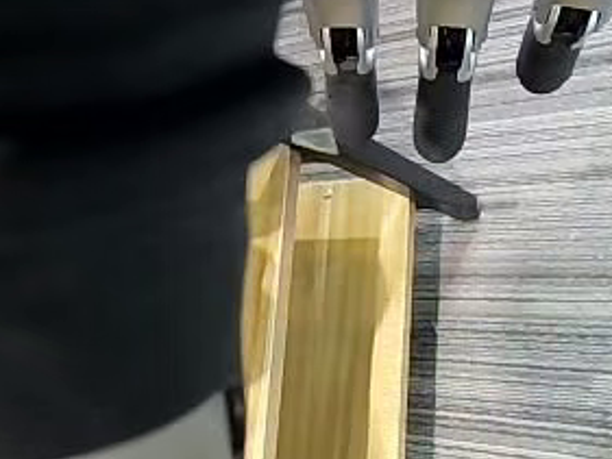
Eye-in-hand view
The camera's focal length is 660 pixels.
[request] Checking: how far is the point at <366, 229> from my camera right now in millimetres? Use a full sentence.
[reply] Seen from the camera, the point at <366, 229> lies at a depth of 572 mm.
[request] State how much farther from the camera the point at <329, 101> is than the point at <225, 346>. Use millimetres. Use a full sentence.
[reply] The point at <329, 101> sits deeper in the scene than the point at <225, 346>, by 98 mm.
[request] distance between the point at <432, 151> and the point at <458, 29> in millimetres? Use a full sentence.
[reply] The vector from the point at <432, 151> to the point at <458, 29> has a length of 50 mm.
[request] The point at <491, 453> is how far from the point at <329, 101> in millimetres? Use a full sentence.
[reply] The straight-line distance between the point at <329, 101> and the point at <491, 453> is 504 mm.
